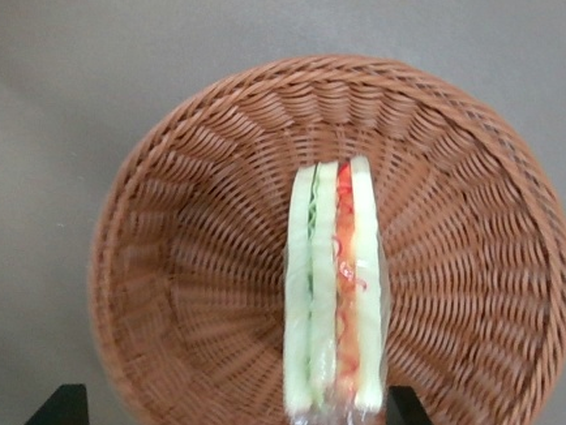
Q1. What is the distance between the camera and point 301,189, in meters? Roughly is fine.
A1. 0.31 m.

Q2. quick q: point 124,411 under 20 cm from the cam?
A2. No.

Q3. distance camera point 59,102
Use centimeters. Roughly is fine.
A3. 35 cm.

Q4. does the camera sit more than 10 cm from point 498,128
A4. Yes.

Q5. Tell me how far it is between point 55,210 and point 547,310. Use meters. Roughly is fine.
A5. 0.33 m.

